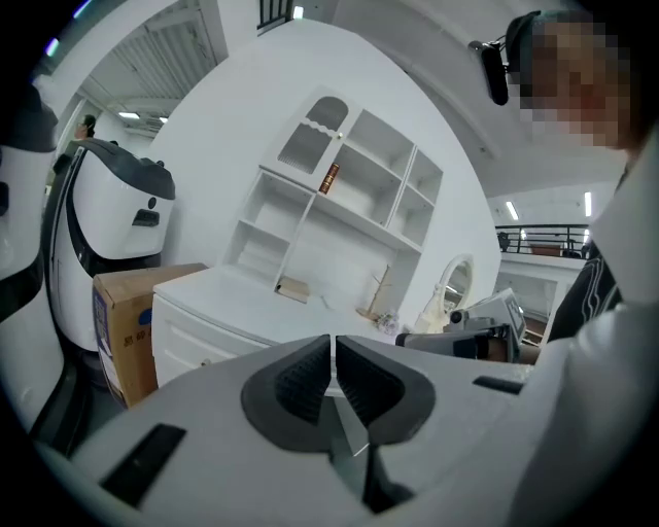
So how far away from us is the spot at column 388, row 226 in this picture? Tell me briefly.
Depth: 31.0 inches.

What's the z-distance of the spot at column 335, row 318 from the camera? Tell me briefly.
About 27.6 inches.

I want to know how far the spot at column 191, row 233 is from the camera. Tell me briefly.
About 29.9 inches.

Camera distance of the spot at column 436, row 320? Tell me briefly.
Its depth is about 49.0 inches.

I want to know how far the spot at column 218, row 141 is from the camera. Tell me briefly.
It's roughly 28.5 inches from the lens.

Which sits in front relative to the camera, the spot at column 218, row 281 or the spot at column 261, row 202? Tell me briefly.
The spot at column 218, row 281 is the nearer one.

